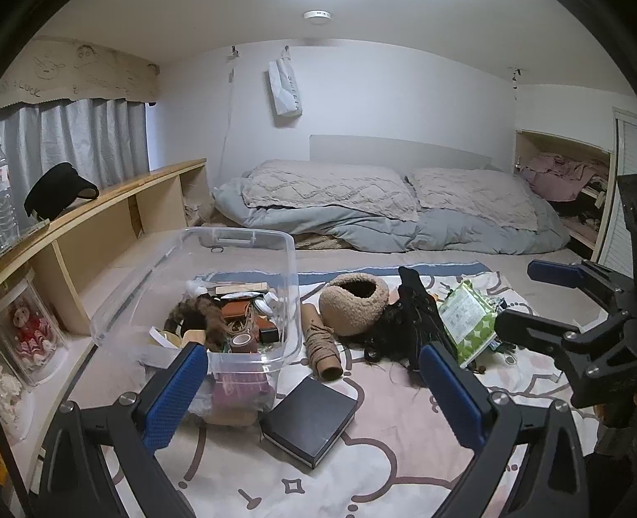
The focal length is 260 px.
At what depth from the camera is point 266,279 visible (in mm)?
721

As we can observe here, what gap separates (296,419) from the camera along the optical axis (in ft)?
0.989

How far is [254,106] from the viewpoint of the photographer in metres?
1.119

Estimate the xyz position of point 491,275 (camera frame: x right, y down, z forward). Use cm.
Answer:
(56.0, 4.7, 68.3)

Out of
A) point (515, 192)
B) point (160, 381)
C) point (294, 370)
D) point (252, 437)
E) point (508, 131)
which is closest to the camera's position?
point (160, 381)

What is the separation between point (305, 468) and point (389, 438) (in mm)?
134

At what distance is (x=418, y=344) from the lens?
1.324 ft

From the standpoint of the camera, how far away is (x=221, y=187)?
87.5 centimetres

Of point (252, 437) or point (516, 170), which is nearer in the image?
point (252, 437)

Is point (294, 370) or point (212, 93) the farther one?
point (212, 93)

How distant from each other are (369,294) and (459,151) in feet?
4.207

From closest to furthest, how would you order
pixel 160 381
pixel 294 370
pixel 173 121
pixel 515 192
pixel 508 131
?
pixel 160 381
pixel 294 370
pixel 515 192
pixel 173 121
pixel 508 131

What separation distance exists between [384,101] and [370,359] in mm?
1274

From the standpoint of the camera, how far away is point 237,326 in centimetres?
44.4

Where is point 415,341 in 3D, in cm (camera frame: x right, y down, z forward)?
(17.2, 14.2, 40.8)

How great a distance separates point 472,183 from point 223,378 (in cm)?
126.4

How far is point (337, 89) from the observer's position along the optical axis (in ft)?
3.643

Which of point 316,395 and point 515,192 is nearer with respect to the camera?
point 316,395

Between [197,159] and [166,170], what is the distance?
16.48 inches

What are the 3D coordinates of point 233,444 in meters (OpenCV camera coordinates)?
(-0.125, 0.272, 0.286)

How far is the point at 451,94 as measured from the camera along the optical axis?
1118 mm

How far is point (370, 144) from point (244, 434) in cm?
135.2

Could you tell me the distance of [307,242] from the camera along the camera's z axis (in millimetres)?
950
